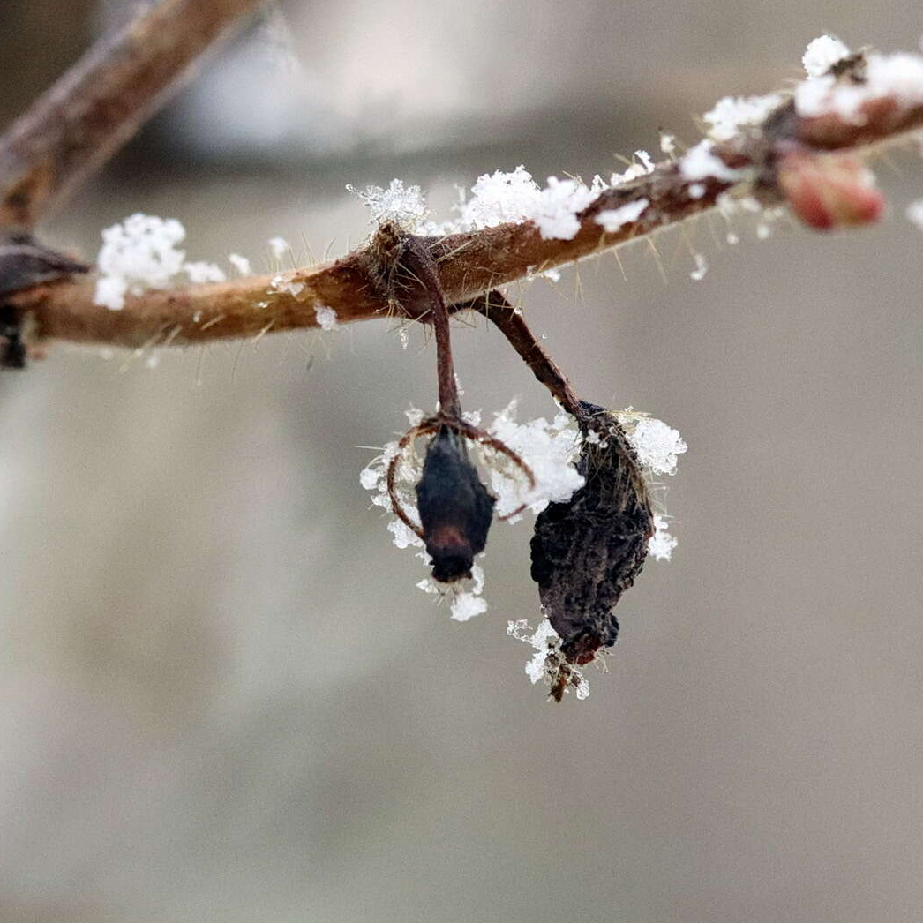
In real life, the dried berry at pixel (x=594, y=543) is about 0.4 inches long.
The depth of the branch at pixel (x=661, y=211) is 2.3 inches.
